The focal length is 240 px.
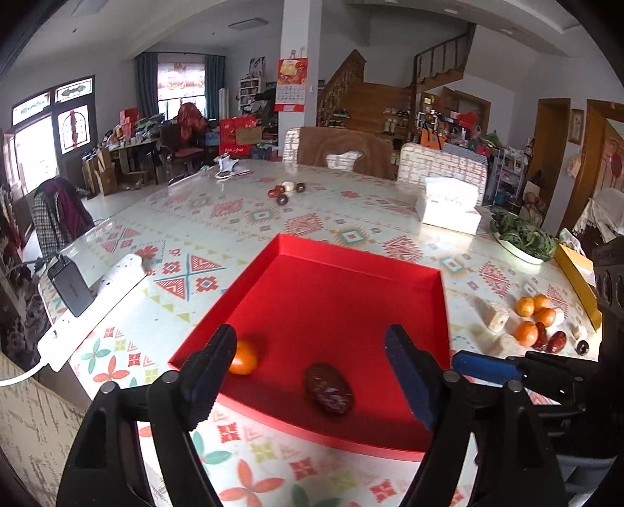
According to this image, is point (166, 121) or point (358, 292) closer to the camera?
point (358, 292)

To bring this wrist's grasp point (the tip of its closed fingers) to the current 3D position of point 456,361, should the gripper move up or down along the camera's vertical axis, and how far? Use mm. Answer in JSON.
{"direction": "down", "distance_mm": 38}

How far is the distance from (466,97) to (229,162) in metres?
4.873

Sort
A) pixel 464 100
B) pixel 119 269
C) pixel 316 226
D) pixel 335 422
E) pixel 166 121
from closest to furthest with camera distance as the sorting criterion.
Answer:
pixel 335 422
pixel 119 269
pixel 316 226
pixel 166 121
pixel 464 100

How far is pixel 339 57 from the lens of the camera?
3.827 meters

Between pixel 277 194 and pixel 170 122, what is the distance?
11.626 feet

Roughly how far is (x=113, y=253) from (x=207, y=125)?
3468 millimetres

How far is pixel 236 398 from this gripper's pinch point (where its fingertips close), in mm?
114

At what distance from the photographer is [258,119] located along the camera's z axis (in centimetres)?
249.2

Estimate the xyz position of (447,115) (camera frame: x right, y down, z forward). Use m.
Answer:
(1.823, -1.975, 2.378)

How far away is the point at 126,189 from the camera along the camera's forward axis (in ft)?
9.360

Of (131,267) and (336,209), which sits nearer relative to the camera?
(131,267)

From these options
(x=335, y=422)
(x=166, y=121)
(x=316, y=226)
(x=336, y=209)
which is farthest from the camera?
(x=166, y=121)

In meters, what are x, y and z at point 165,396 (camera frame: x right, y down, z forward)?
(-0.049, 0.045, 0.061)

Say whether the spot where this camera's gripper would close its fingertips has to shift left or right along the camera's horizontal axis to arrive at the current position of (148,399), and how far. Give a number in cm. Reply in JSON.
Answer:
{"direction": "left", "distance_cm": 5.5}

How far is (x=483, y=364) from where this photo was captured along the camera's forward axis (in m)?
0.124

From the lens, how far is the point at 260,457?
0.139 m

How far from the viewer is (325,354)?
0.729 feet

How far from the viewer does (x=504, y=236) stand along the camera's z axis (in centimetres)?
41.3

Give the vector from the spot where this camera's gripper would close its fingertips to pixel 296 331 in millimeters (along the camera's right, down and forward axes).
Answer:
(-15, 37, 113)

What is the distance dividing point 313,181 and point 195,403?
2.151 ft

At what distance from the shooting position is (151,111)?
3613mm

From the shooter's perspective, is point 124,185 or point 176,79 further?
point 176,79

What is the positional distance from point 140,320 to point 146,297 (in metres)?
0.041

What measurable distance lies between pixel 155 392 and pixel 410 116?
10.777ft

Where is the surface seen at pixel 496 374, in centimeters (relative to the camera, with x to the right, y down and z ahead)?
(12.6, 7.6, 11.4)

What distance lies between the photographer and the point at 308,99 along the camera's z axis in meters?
2.217
